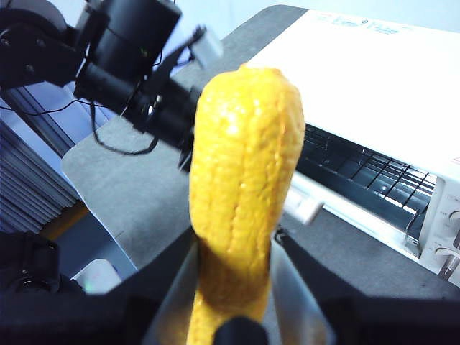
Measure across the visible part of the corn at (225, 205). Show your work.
True size ≈ 3.3 cm
Endpoints: (189, 202), (282, 211)
Apparent size = sqrt((282 - 189)^2 + (211 - 202)^2) = 93 px
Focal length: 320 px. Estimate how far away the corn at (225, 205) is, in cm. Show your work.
Distance from the camera = focal length * true size / apparent size = 320 * 3.3 / 93 = 11.4 cm
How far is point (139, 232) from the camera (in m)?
0.578
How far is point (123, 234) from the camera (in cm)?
58.4
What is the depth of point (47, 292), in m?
0.413
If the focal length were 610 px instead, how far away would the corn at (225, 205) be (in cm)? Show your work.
Distance from the camera = focal length * true size / apparent size = 610 * 3.3 / 93 = 21.6 cm
